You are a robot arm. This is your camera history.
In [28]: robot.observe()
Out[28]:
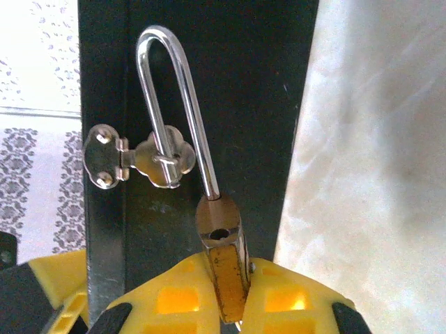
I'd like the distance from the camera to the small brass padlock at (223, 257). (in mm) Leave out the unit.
77
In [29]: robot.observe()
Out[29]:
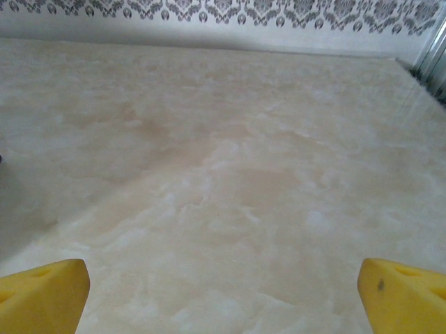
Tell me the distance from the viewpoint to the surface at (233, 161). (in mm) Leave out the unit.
251
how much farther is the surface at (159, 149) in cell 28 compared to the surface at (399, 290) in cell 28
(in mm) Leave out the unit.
25
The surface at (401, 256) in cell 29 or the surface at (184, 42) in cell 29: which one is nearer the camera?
surface at (401, 256) in cell 29
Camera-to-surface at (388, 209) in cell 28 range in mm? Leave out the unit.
77
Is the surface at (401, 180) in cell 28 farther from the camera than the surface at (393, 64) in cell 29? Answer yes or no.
no
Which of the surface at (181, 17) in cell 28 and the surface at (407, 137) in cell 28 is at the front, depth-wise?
surface at (407, 137) in cell 28
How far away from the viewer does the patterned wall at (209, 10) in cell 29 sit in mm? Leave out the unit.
418
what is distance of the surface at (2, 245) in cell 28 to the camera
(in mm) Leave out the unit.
220
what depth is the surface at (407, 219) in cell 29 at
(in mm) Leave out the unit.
209
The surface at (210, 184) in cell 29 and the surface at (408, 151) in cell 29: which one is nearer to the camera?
surface at (210, 184) in cell 29
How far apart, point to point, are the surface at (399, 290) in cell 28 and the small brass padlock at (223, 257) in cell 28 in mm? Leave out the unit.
49
